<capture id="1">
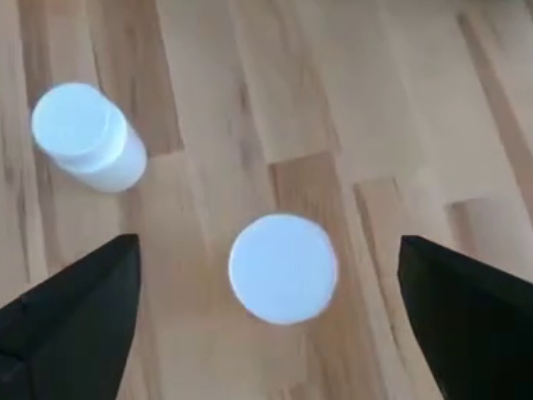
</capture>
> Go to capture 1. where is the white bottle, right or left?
Left.
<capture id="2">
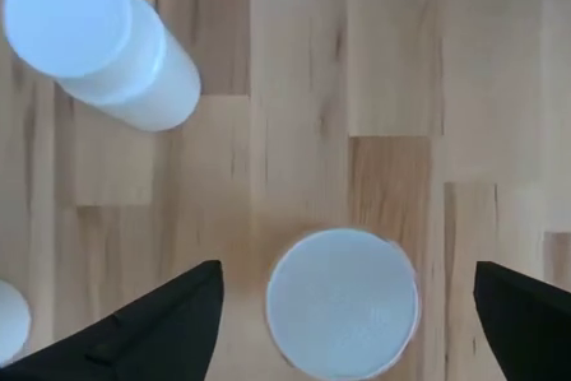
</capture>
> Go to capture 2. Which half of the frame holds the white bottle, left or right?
Left.
